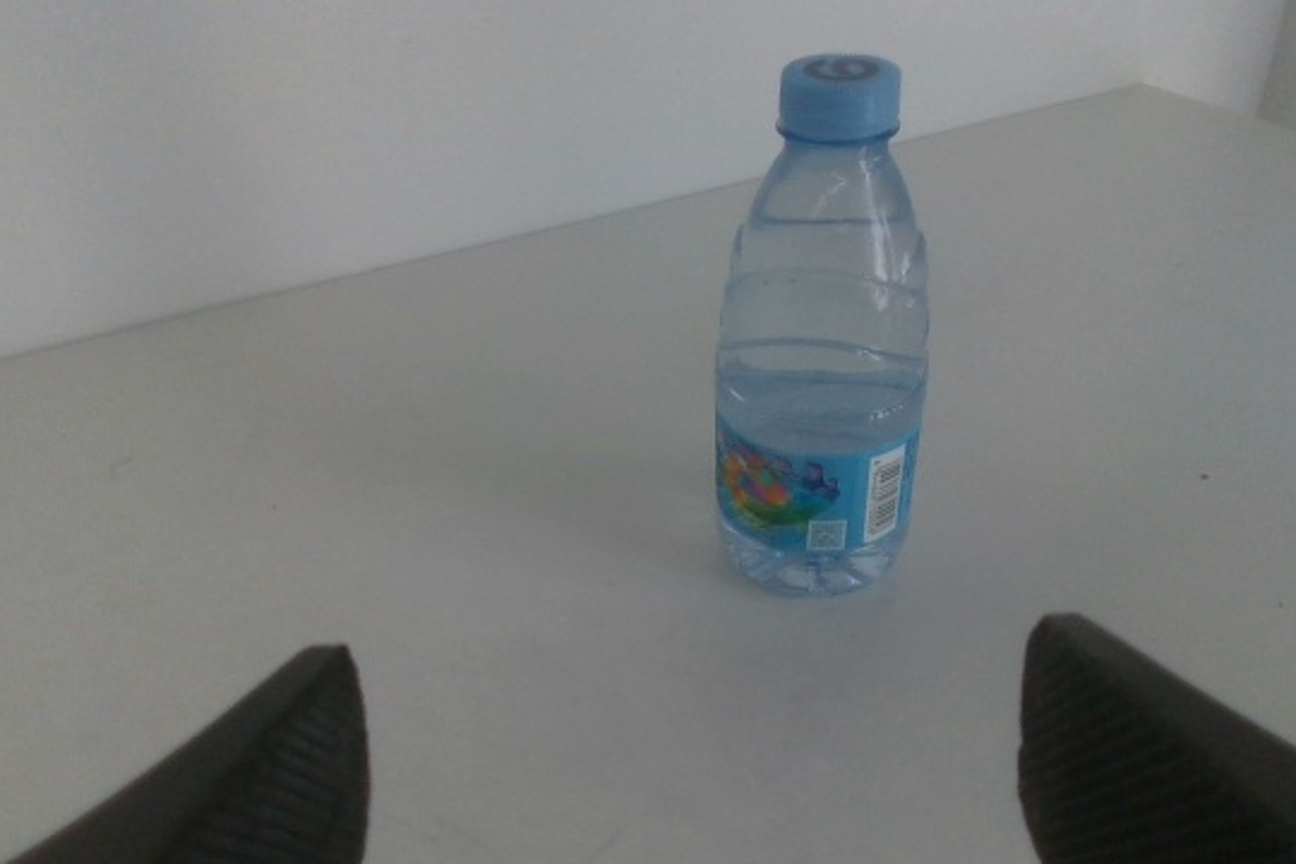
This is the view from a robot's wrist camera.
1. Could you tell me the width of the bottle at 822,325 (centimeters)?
The breadth of the bottle at 822,325 is about 6.2 cm.
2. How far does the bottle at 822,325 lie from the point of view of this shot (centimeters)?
The estimated depth of the bottle at 822,325 from the camera is 31.1 cm.
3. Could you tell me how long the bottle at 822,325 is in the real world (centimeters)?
The length of the bottle at 822,325 is about 16.7 cm.
